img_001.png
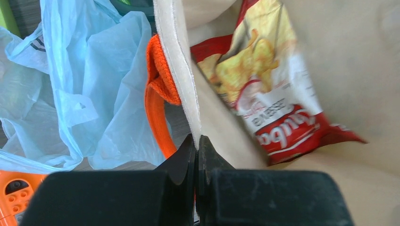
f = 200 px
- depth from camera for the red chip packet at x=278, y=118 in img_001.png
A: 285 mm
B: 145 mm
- A: 285 mm
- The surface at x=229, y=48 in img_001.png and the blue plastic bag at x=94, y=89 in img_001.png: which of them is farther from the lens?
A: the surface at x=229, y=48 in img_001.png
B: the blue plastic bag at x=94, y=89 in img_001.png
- A: the surface at x=229, y=48 in img_001.png
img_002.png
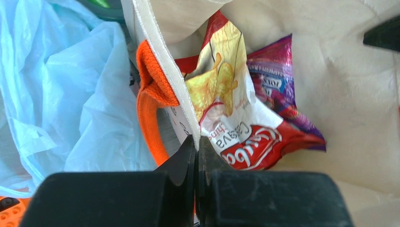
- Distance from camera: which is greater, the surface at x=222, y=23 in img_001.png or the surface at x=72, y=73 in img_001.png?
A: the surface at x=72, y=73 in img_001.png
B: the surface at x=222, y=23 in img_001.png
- B: the surface at x=222, y=23 in img_001.png
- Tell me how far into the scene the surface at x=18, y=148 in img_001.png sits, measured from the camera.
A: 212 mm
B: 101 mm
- A: 212 mm
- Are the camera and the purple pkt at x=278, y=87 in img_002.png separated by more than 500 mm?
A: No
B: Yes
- A: No
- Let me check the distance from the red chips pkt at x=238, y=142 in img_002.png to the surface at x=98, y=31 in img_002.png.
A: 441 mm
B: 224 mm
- B: 224 mm
